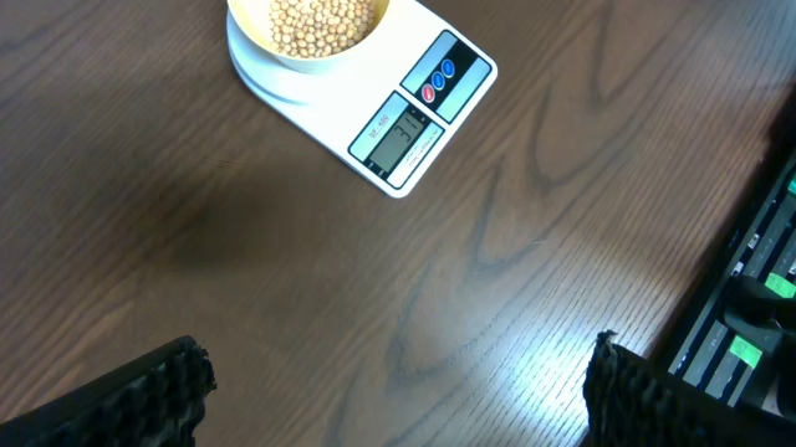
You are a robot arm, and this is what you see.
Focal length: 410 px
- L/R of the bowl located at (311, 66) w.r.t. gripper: left
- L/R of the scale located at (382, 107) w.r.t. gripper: left
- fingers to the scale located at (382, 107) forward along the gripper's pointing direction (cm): 28.0
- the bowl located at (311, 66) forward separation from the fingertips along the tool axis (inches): 9.6
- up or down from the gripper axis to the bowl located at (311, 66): up
